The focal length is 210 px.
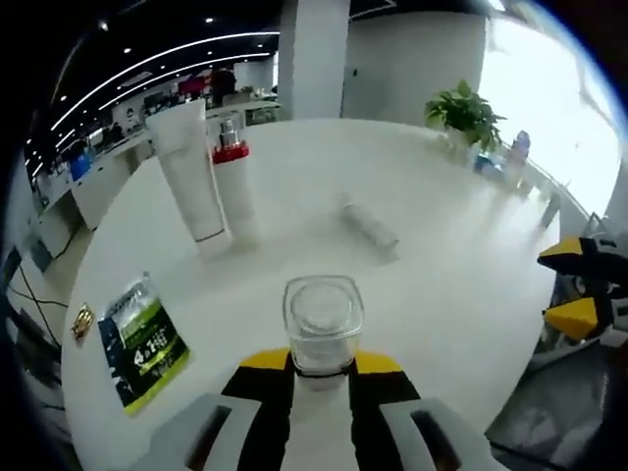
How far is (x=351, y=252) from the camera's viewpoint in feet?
0.842

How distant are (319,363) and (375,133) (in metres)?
0.890

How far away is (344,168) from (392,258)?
27.4cm

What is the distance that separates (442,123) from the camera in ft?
2.311

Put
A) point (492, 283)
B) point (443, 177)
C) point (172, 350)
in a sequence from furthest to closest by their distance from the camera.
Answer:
point (443, 177) > point (492, 283) > point (172, 350)

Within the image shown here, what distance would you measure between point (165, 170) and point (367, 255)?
0.817 ft

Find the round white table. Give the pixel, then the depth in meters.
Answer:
(461,285), 0.228 meters

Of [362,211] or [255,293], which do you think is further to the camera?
[362,211]

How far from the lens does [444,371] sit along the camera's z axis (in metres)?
0.155

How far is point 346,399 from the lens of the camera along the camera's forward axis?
0.142 m

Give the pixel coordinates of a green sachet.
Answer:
(141, 340)

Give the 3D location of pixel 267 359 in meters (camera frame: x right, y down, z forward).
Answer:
(-0.028, 0.051, 0.091)

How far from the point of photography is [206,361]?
6.01 inches

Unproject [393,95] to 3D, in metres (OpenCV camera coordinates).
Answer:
(0.927, -2.129, 2.018)

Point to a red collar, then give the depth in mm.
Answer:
[232,153], 166 mm

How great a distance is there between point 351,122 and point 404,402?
1135 mm

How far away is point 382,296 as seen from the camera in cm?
21.4

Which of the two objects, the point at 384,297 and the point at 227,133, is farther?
the point at 384,297

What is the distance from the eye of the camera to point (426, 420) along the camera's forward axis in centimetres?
4.5

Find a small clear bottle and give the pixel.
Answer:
[369,225]

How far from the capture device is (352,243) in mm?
268

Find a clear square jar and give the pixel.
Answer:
[323, 325]

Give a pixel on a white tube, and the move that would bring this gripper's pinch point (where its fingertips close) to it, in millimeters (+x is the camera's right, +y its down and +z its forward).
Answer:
(190,174), offset (-125, -130, 34)
